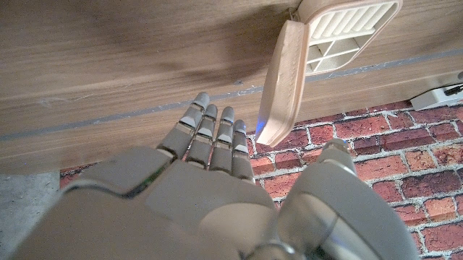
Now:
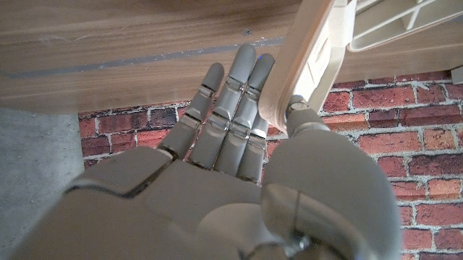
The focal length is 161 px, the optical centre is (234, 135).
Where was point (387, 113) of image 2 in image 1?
[369, 140]
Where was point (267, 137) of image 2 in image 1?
[263, 175]
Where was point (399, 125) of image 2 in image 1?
[382, 150]
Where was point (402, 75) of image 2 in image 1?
[372, 106]
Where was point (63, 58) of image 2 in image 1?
[58, 116]
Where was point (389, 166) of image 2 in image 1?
[385, 191]
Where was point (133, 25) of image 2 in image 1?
[135, 83]
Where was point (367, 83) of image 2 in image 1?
[345, 115]
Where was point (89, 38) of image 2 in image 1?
[90, 97]
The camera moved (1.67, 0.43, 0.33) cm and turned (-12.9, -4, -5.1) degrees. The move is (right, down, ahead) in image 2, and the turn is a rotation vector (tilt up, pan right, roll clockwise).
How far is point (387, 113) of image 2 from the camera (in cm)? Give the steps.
Same point in image 1: (369, 140)
Lens distortion: small
Corrected for the turn = (369, 140) rotated by (12.9, 4, 5.1) degrees = (392, 116)
Parallax in x = 392 - 387 = 5 px, too small to triangulate
Depth ~ 50.6 cm
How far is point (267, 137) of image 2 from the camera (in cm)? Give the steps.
Same point in image 1: (263, 175)
Lens distortion: small
Corrected for the turn = (263, 175) rotated by (12.9, 4, 5.1) degrees = (272, 141)
Parallax in x = 272 - 267 = 5 px, too small to triangulate
Depth ~ 52.5 cm
